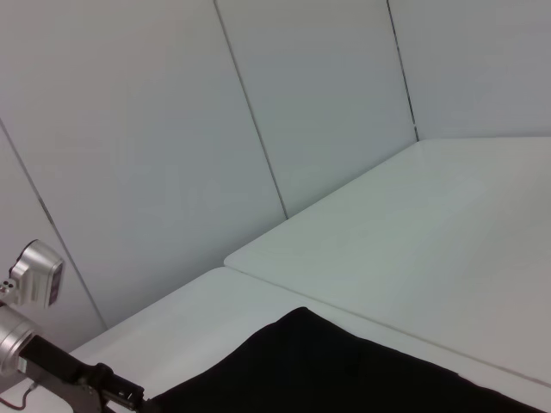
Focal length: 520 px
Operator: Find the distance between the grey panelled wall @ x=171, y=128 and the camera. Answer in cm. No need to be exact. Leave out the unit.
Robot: 89
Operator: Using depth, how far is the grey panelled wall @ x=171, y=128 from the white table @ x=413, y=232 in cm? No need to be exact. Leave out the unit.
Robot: 43
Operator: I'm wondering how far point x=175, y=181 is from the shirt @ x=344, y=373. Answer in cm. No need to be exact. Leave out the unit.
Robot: 49
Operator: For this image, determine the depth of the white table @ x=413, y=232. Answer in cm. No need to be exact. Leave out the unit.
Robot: 80
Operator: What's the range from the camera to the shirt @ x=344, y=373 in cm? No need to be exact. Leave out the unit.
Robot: 54
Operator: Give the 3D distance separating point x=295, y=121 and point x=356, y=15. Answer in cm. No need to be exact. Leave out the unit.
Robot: 25
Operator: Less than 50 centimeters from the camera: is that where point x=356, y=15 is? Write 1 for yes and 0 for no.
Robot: 0
